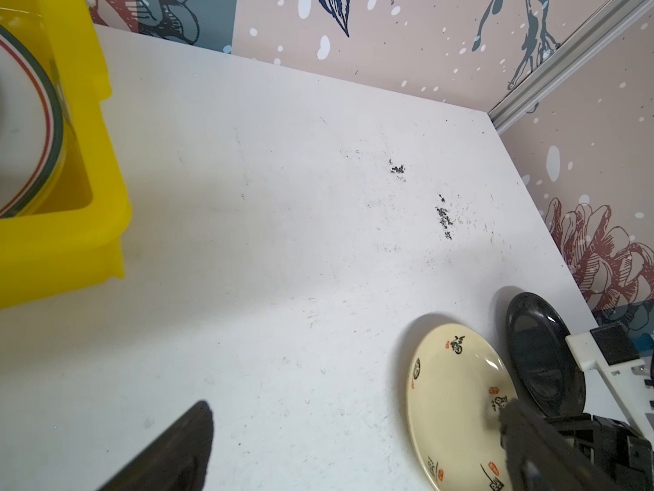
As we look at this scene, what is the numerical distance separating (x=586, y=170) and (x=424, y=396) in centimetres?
52.7

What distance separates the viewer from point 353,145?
1.228 feet

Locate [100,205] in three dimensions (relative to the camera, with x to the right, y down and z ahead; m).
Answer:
(-0.096, -0.016, 0.138)

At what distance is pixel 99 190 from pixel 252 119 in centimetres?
20.7

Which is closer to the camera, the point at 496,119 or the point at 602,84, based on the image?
the point at 602,84

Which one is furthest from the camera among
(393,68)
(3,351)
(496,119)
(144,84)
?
(496,119)

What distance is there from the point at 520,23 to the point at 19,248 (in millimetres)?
624

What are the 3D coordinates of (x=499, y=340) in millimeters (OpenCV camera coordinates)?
(217, 112, 352)

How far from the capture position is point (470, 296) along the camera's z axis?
36.0 centimetres

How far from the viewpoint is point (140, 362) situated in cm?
20.2

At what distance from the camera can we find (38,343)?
18.7 cm

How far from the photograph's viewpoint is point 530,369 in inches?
13.70

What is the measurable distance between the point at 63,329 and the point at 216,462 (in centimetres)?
11.9

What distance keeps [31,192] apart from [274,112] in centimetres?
21.7

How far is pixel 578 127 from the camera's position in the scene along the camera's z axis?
0.512 metres

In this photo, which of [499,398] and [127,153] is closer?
[127,153]

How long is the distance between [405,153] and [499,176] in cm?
22.5

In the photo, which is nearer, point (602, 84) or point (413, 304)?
point (413, 304)

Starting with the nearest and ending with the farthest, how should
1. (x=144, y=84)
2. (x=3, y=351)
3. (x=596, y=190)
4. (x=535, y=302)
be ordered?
(x=3, y=351) < (x=144, y=84) < (x=535, y=302) < (x=596, y=190)

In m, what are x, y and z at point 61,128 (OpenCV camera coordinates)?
(-0.163, -0.068, 0.202)

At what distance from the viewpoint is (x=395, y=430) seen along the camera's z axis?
253 millimetres

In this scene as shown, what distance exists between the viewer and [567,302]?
454mm

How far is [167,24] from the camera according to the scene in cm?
31.8
